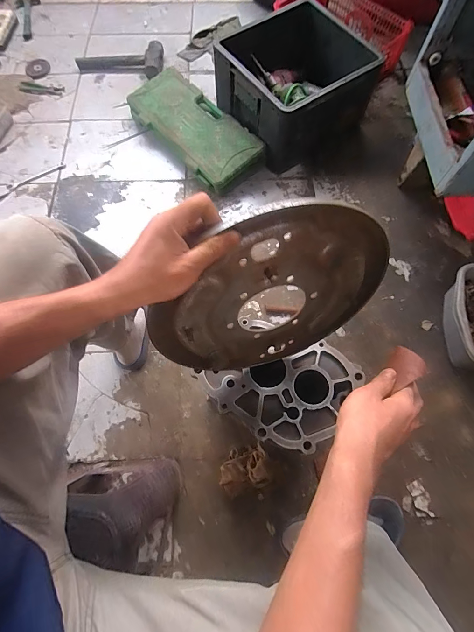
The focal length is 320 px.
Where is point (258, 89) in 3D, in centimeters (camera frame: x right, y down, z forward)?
(5.9, -62.8, 88.1)

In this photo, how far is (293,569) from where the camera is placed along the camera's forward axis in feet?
0.805

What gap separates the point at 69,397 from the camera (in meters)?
0.416

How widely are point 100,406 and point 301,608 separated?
0.657 m

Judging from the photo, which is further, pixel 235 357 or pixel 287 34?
pixel 287 34

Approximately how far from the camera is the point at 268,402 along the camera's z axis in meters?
0.521

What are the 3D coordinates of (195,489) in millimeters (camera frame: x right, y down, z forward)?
(-91, 382, 698)

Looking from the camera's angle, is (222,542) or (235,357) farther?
(222,542)

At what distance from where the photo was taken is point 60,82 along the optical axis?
1202mm

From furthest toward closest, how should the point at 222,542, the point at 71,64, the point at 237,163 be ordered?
the point at 71,64
the point at 237,163
the point at 222,542

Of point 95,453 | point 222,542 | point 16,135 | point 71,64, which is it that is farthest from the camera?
point 71,64

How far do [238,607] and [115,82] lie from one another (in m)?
1.540

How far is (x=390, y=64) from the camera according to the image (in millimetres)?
1110

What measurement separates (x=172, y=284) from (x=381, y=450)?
0.783 ft

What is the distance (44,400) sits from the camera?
14.58 inches

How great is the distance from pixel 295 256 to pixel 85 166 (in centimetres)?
99.7

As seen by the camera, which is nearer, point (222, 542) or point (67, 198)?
point (222, 542)

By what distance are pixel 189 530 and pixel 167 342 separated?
487 millimetres

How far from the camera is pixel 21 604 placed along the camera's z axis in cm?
24.9

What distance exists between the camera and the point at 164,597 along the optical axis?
0.326m

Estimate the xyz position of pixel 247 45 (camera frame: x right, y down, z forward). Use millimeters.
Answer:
(33, -840, 986)

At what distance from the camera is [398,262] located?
0.895 metres

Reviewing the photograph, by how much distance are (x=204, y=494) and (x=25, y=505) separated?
1.395 ft
